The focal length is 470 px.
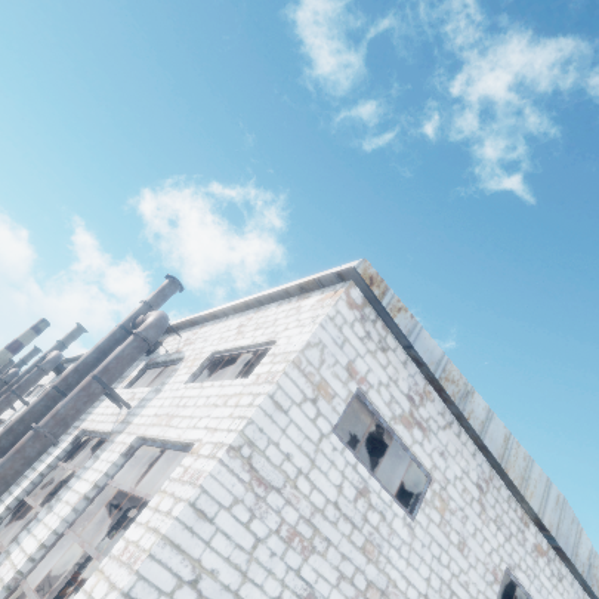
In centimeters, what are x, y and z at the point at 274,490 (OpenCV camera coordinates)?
(-38, 314, 763)

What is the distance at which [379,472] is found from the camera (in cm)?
1524

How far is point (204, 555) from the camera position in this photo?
22.3 ft

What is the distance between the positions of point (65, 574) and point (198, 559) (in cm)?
479

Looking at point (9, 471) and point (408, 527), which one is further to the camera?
point (9, 471)

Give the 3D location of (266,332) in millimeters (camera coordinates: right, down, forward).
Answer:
(-673, 783, 10338)

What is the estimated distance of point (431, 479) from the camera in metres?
9.94

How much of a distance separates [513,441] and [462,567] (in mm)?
3331

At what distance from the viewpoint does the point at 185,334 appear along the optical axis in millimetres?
15039

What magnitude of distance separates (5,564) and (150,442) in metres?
3.38

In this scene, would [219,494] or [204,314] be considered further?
[204,314]

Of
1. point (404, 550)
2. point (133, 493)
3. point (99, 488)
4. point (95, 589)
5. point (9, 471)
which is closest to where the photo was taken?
point (95, 589)

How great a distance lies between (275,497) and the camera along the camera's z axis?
7.62 m

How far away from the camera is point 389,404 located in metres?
9.56

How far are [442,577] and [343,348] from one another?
17.7 feet

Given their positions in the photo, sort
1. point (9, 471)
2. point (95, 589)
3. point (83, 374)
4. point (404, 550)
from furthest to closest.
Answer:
point (83, 374), point (9, 471), point (404, 550), point (95, 589)

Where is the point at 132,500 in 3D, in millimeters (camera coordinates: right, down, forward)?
(-3672, 4545, 10684)

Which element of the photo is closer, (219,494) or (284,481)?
(219,494)

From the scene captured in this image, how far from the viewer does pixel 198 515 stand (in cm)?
684

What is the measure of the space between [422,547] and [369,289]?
5.40 meters

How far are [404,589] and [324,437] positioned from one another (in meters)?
3.57

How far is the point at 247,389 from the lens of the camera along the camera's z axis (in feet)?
28.0

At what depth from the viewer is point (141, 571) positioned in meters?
6.26
